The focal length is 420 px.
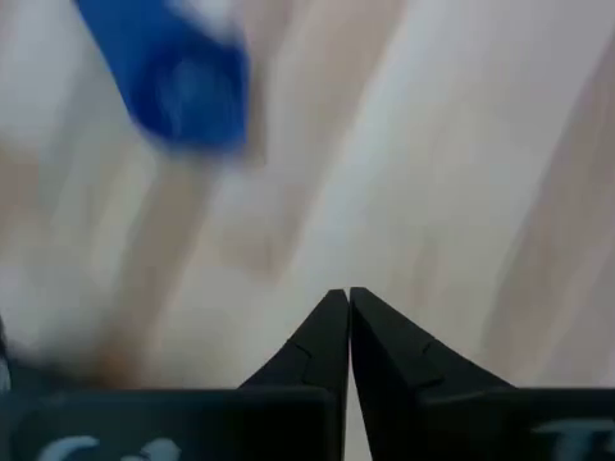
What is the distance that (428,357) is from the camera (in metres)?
0.067

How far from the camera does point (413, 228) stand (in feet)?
0.615

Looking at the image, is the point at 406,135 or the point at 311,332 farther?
the point at 406,135

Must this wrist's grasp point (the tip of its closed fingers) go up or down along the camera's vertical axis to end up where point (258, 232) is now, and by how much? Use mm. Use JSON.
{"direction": "up", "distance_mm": 19}

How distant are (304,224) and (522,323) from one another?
0.109m

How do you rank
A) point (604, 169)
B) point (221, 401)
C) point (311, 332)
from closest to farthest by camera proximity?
point (221, 401) < point (311, 332) < point (604, 169)

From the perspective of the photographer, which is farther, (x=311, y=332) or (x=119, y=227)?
(x=119, y=227)

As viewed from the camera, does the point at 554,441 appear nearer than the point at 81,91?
Yes

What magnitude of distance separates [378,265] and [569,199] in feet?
0.293

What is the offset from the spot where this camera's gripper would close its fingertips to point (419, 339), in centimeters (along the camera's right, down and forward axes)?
(1.0, -0.1, -3.5)

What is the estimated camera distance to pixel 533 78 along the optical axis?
0.181 meters

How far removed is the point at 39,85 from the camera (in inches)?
7.64

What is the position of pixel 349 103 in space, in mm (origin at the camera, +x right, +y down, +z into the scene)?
(19, -57, 186)

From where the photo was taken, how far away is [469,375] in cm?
6.1

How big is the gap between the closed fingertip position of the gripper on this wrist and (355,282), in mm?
82

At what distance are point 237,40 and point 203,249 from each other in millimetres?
92

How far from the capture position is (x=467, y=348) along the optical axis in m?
0.189

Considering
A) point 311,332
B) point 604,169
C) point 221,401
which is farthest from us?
point 604,169

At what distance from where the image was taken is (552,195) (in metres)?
0.183

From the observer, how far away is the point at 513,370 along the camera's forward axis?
7.40 inches

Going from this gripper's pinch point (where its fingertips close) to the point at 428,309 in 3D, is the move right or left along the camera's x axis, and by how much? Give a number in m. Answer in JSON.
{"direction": "right", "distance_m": 0.045}

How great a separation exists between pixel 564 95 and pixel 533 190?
43 millimetres

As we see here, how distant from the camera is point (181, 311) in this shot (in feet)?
0.642

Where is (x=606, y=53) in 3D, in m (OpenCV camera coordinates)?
(0.130, -0.077, 0.179)

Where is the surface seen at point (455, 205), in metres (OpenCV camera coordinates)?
(0.066, -0.011, 0.186)

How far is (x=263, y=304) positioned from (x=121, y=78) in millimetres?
114

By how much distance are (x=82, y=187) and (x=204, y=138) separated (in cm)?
6.9
